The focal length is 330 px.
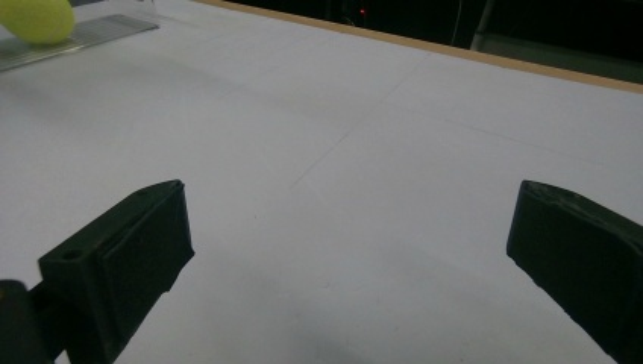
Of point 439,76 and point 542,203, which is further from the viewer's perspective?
point 439,76

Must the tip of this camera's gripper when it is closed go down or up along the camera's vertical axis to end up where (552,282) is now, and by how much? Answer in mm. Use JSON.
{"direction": "down", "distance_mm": 18}

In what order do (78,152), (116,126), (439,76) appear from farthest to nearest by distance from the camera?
(439,76) → (116,126) → (78,152)

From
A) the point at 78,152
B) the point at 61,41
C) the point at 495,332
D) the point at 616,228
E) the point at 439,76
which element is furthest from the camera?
the point at 61,41

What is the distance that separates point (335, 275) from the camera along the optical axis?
6.05 inches

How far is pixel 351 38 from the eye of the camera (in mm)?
410

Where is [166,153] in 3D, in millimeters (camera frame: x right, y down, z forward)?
(-104, -19, 221)

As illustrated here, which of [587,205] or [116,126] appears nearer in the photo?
[587,205]

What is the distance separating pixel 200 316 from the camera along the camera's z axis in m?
0.137

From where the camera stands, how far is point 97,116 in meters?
0.256

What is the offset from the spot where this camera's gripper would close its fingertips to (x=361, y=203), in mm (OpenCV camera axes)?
(15, 6, 77)

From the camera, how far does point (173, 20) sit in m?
0.449

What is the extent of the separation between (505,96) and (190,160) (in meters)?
0.274

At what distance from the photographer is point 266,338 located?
0.131 meters

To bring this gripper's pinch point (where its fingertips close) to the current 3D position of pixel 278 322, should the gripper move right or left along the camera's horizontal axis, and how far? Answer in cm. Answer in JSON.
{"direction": "left", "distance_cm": 2.6}

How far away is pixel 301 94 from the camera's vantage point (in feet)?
0.956

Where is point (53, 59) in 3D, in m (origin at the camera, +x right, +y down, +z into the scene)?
(-0.274, -0.125, 0.336)

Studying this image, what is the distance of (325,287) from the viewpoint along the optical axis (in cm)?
14.9

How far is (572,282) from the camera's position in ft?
0.243

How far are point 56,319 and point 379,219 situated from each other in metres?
0.148

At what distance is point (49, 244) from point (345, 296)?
5.81 inches

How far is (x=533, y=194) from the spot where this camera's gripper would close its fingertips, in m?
0.054

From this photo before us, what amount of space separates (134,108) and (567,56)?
152.9cm

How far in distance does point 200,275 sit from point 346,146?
0.129m

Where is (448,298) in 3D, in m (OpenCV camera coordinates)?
(0.057, 0.052, 0.147)

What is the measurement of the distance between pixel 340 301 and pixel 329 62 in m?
0.271

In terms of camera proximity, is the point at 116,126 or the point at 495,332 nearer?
the point at 495,332
